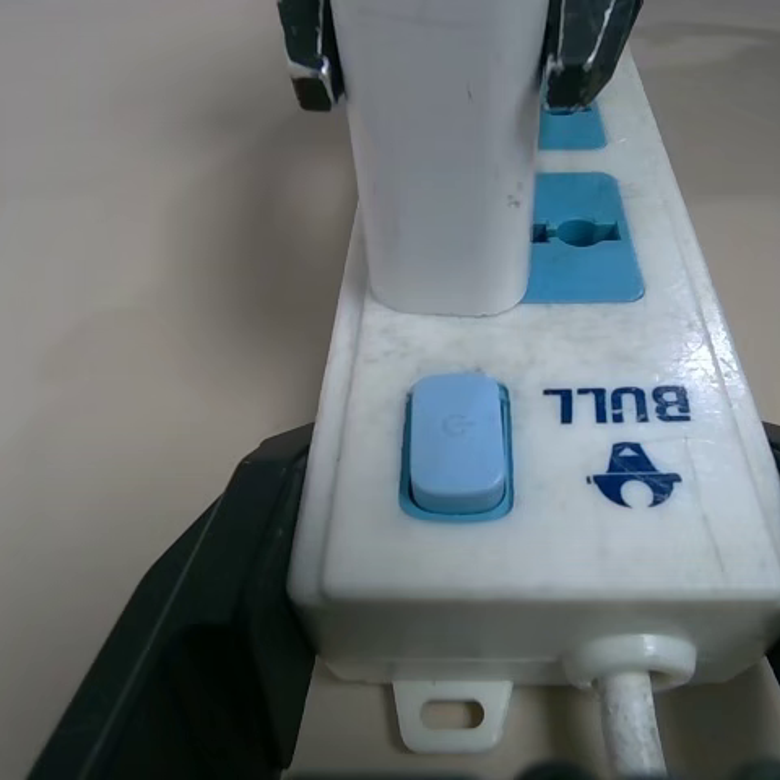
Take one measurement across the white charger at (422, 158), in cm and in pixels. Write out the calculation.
Physical size: about 2.2 cm
Edge pixels: (355, 158), (533, 158)
Apparent size = 533 - 355 = 178 px
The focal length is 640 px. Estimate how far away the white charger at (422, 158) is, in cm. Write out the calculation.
Distance = focal length * physical size / apparent size = 640 * 2.2 / 178 = 7.9 cm
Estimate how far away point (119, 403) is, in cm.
12.0
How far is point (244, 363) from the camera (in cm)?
12.5
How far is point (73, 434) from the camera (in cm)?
11.6
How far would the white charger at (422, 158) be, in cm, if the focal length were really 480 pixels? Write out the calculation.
Distance = focal length * physical size / apparent size = 480 * 2.2 / 178 = 5.9 cm
